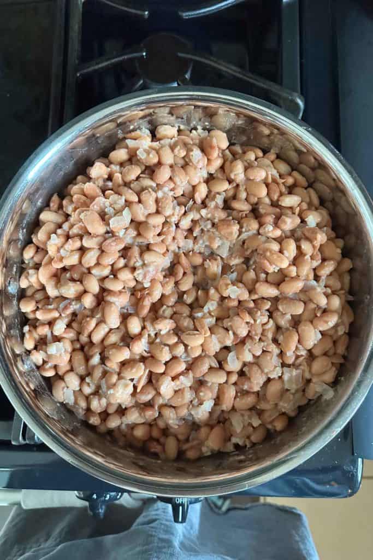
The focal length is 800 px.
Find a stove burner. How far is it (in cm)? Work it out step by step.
Position in the image: (164, 60)
Edge pixels: (160, 85), (169, 33)
Size in pixels = sqrt((169 - 160)**2 + (85 - 33)**2) = 53 px
Physical size ~ 5.5 cm
Depth = focal length * physical size / size in pixels = 800 * 5.5 / 53 = 83.0 cm
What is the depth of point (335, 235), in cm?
81.5
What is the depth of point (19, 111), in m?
0.89
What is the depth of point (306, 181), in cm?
82.9
